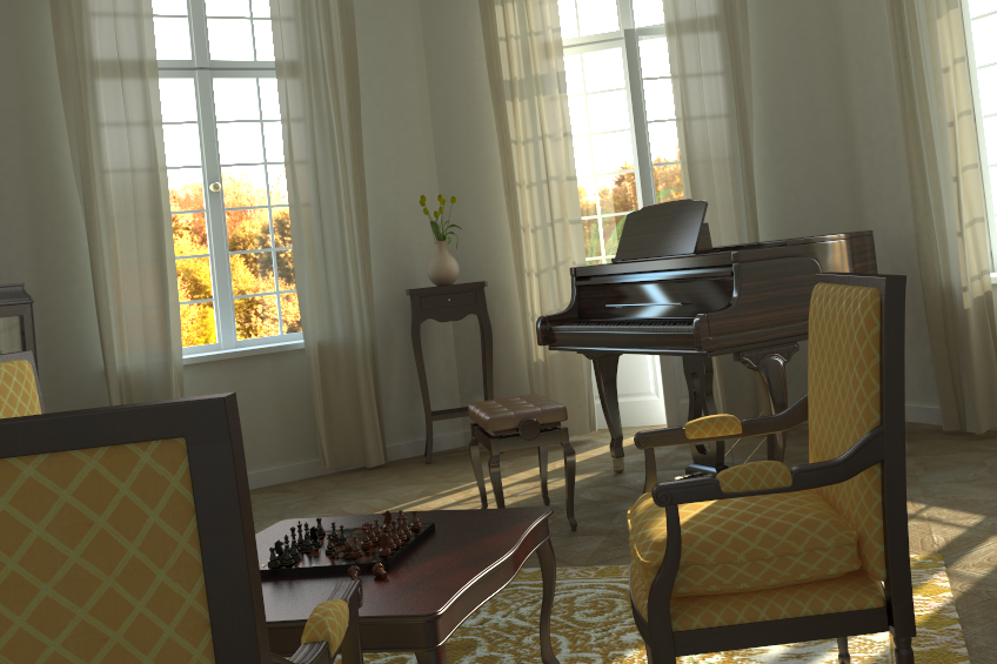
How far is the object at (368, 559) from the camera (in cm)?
275.2
